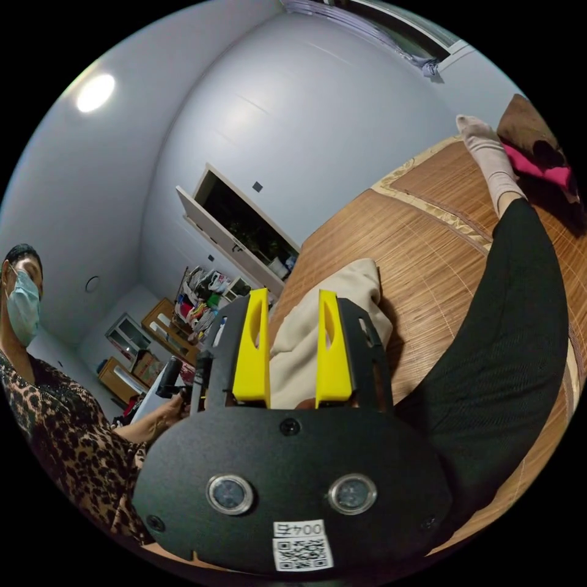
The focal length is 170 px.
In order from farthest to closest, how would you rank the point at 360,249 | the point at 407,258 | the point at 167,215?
the point at 167,215
the point at 360,249
the point at 407,258

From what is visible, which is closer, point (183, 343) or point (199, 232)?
point (199, 232)

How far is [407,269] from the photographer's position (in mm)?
365

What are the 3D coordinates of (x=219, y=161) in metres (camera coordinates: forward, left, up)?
(1.732, 0.991, 1.848)

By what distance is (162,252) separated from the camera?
311.9 centimetres

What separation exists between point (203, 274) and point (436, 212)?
10.621 feet

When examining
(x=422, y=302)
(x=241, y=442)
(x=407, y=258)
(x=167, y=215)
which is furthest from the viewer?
(x=167, y=215)

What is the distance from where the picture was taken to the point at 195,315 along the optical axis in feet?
8.493

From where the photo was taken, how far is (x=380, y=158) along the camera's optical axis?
135.6cm

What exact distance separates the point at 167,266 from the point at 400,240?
444.9 centimetres

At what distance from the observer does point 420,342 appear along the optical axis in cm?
24.2

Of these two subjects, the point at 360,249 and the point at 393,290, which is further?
the point at 360,249

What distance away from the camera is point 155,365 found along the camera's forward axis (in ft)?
9.856

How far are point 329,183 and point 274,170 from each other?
2.284 ft

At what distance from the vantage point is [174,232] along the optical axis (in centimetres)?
268.9

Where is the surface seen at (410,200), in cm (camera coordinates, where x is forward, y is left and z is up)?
(57.9, -51.1, 43.2)

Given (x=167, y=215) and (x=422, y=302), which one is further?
(x=167, y=215)

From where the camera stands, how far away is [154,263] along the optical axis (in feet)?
11.275

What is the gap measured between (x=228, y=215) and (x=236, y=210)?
0.605 ft

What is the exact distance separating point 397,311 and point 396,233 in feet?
1.122

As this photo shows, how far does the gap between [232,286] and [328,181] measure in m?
2.142

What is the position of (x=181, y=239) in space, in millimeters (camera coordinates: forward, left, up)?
(2778, 2165, 1145)

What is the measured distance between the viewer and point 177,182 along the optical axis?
6.569ft
